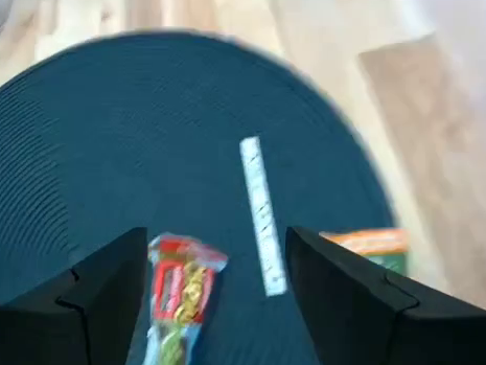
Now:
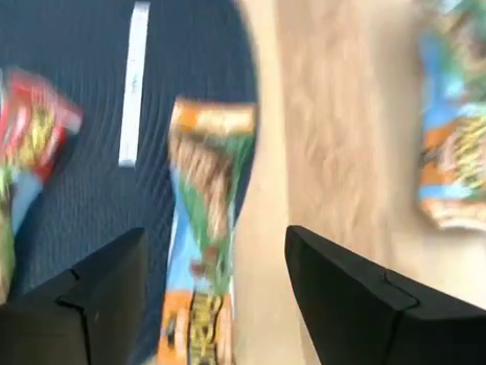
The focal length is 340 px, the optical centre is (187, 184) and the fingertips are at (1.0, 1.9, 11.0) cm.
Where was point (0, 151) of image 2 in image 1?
[161, 315]
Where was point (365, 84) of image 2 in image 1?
out of view
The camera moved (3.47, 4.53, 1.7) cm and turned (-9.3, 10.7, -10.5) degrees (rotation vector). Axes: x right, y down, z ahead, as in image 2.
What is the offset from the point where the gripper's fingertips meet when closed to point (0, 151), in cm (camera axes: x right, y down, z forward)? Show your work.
Same point in image 1: (161, 315)
Lens distortion: small
With the camera's turn undone = (161, 315) rotated by (9.3, -10.7, 10.5) degrees = (80, 246)
Parallax in y = 246 − 151 = 95 px
Pixels from centre = 246 − 184 = 62 px
Depth = (focal length × move down − pixels from centre × move ahead) ÷ parallax = (340 × 4.53 − 62 × 1.7) ÷ 95 = (1540.2 − 105.4) ÷ 95 = 1434.8 ÷ 95 = 15.1 cm
Right of the camera = (x − centre x) × depth ÷ focal length = (0 − 187) × 15.1 ÷ 340 = -8.3 cm
Down from the camera = (y − centre y) × depth ÷ focal length = (151 − 184) × 15.1 ÷ 340 = -1.5 cm
Offset = (right, down, depth) − fingertips = (-8.3, -1.5, 15.1) − (1.0, 1.9, 11.0) = (-9.3, -3.4, 4.1) cm
Would the fingertips close on that exact spot? no
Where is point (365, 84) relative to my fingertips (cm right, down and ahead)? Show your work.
Same point in image 1: out of view, so can't triangulate
Depth by eye ≈ 18.3 cm
Right of the camera ≈ 9.7 cm
Down from the camera ≈ -5.5 cm
Offset = (right, down, depth) − fingertips = (9.7, -5.5, 18.3) − (1.0, 1.9, 11.0) = (8.7, -7.4, 7.3) cm
Would the fingertips close on that exact spot? no
